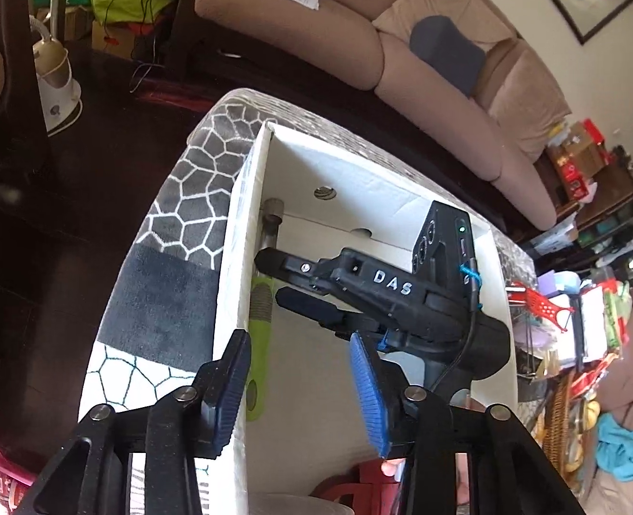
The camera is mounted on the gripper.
How far does the beige sofa located at <434, 79> lie from the point of view of this shot? Report lengths in cm. Leave out the unit.
Answer: 89.6
How far does the green-handled corer lie from the point of view of this shot? Report lengths in cm. Leave out the unit.
Answer: 23.7
What depth would a depth sensor at the camera report for point <359, 114>? Report lengths in cm. Leave out the unit.
Answer: 87.5
